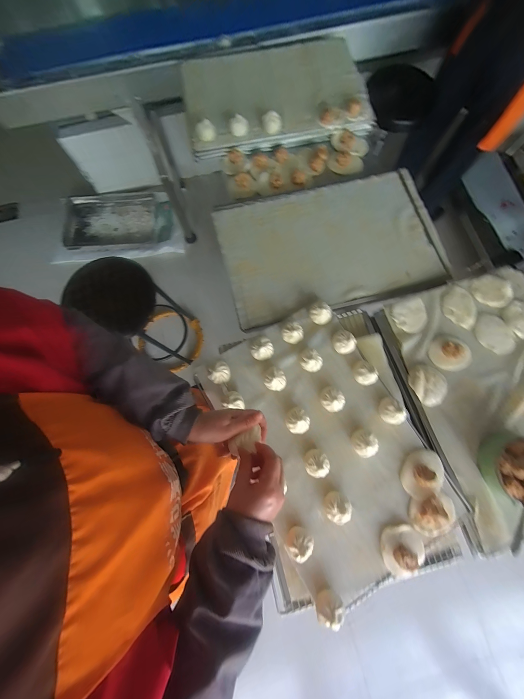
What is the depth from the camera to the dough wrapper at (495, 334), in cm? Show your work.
Edge pixels: (478, 317), (512, 352)
Physical size across the line of sight ~ 12.4 cm
Apparent size = sqrt((512 - 478)**2 + (352 - 317)**2) = 49 px
Focal length ~ 240 px
Distance from the camera = focal length * physical size / apparent size = 240 * 12.4 / 49 = 60.7 cm
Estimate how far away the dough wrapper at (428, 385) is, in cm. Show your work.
Edge pixels: (428, 365), (428, 407)
Physical size across the line of sight ~ 10.2 cm
Apparent size = 407 - 365 = 42 px
Distance from the camera = focal length * physical size / apparent size = 240 * 10.2 / 42 = 58.3 cm
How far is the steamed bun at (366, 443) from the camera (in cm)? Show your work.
Edge pixels: (363, 429), (363, 458)
Physical size across the line of sight ~ 6.5 cm
Apparent size = 458 - 429 = 29 px
Distance from the camera = focal length * physical size / apparent size = 240 * 6.5 / 29 = 53.8 cm
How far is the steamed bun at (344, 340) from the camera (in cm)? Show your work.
Edge pixels: (343, 329), (343, 355)
Physical size across the line of sight ~ 6.4 cm
Apparent size = 355 - 329 = 26 px
Distance from the camera = focal length * physical size / apparent size = 240 * 6.4 / 26 = 59.1 cm
